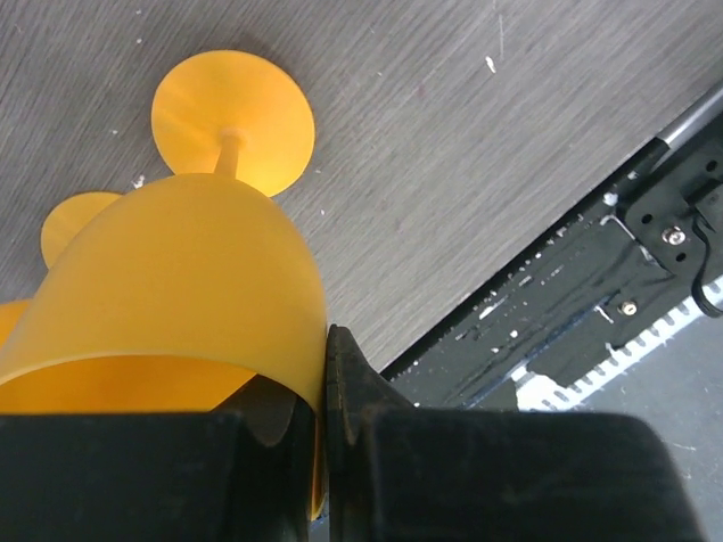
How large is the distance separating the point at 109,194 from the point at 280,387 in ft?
0.65

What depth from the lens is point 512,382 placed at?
13.77 inches

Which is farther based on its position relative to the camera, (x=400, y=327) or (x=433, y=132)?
(x=400, y=327)

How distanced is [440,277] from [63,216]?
0.695 ft

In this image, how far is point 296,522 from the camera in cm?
6.6

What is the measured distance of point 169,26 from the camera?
0.21m

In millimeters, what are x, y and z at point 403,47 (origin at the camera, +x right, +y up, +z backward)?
(19, 104, -230)

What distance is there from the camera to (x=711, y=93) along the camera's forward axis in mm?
264

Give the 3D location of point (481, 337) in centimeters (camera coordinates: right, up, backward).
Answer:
(7.8, -4.4, -32.8)

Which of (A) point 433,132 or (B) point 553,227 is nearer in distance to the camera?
(A) point 433,132

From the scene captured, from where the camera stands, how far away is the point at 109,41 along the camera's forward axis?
21.0 cm

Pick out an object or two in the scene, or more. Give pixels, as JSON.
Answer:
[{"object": "orange wine glass", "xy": [174, 282]}]

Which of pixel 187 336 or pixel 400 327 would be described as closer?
pixel 187 336

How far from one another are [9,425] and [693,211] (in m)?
0.33

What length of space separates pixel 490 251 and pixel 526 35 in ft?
0.38

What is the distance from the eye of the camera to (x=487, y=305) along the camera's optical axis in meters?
0.32

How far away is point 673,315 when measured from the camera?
1.108ft

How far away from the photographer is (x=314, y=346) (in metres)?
0.11
